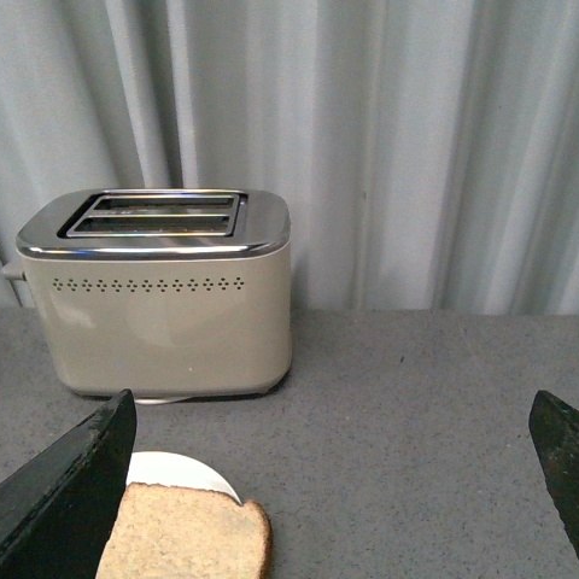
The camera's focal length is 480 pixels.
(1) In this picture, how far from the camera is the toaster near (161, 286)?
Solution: It's 16.5 inches away.
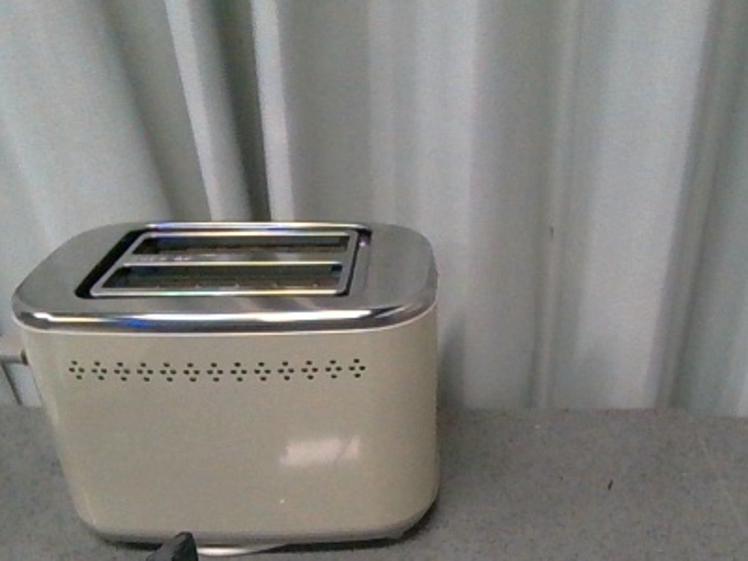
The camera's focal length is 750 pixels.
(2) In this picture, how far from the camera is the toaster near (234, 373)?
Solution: It's 16.5 inches away.
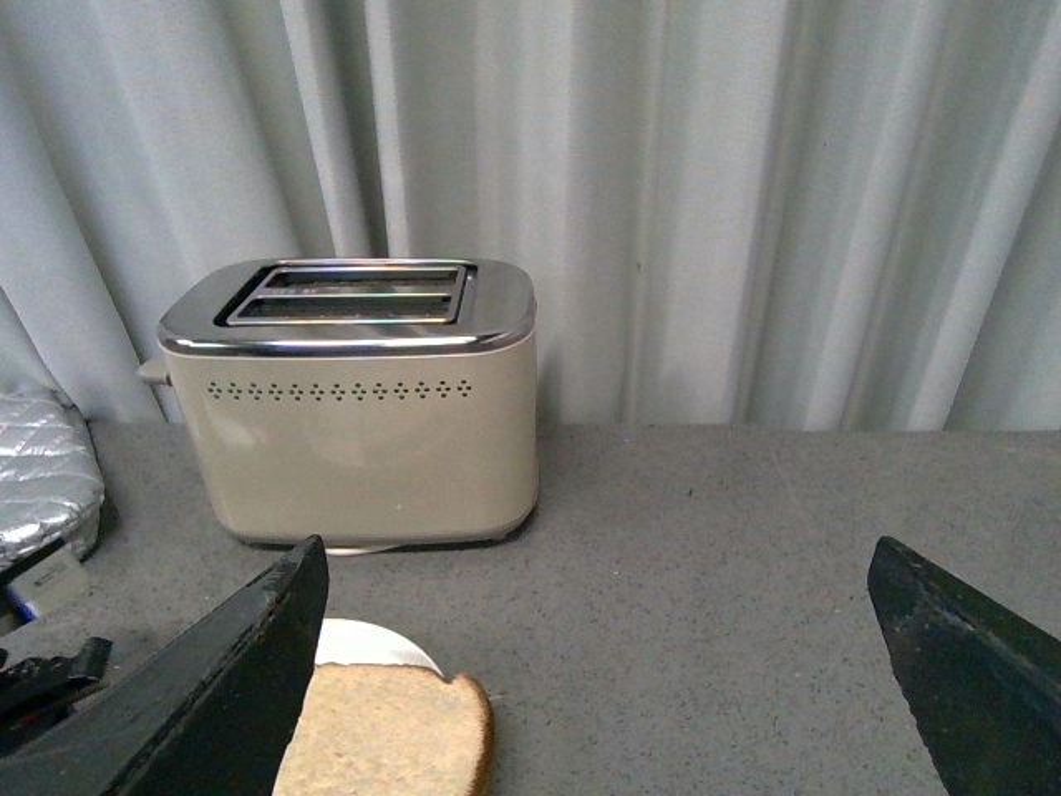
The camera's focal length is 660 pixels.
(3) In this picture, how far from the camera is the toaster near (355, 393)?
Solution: It's 16.5 inches away.
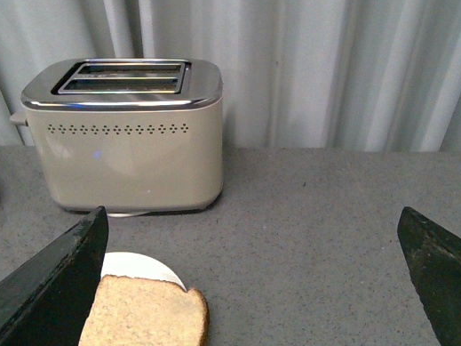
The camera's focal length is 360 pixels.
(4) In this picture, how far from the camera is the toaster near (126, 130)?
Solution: It's 16.6 inches away.
